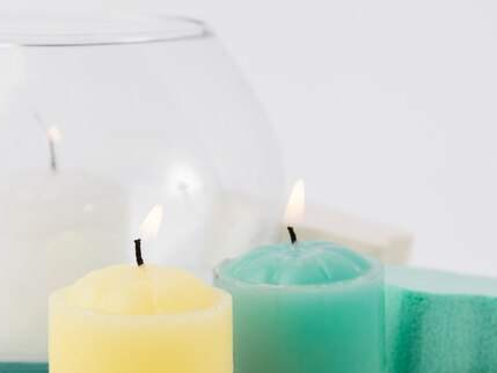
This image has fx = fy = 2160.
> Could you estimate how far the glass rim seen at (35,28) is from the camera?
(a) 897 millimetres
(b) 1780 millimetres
a
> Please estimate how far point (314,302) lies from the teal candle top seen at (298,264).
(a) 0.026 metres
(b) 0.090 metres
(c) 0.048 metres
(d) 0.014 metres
d
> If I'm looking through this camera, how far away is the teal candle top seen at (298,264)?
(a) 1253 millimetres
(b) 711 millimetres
b
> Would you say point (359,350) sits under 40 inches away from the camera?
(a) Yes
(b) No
a
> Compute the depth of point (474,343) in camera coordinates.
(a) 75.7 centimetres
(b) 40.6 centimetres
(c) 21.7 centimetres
a
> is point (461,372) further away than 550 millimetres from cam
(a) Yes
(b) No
a
